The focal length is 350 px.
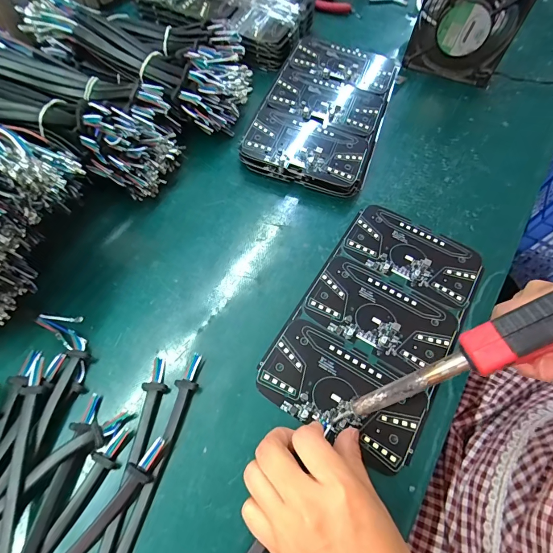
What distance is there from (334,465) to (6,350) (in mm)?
285

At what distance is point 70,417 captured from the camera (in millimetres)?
271

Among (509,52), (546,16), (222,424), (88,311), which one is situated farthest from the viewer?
(546,16)

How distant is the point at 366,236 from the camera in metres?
0.365

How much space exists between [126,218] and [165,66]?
167 mm

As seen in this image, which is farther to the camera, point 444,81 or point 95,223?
point 444,81

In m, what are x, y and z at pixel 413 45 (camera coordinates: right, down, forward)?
(0.188, -0.318, 0.480)

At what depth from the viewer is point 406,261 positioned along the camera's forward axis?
1.152 ft

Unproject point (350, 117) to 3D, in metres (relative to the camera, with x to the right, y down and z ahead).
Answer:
(0.087, -0.187, 0.410)

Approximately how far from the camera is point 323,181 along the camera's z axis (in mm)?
371

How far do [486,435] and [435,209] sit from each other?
258 millimetres

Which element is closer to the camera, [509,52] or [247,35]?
[247,35]

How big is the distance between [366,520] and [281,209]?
0.282 metres

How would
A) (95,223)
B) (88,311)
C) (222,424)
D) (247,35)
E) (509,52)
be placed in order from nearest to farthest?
1. (222,424)
2. (88,311)
3. (95,223)
4. (247,35)
5. (509,52)

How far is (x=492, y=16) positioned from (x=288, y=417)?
517 millimetres

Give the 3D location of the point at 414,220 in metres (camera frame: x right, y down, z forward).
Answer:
(0.150, -0.061, 0.377)

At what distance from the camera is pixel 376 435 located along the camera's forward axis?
274 mm

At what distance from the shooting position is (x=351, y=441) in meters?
0.256

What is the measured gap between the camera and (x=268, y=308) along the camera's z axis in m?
0.323

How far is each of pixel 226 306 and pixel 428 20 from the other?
1.628ft

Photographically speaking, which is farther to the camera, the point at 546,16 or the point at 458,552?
the point at 546,16

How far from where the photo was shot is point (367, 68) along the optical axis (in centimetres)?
44.7

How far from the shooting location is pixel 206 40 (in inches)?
16.42
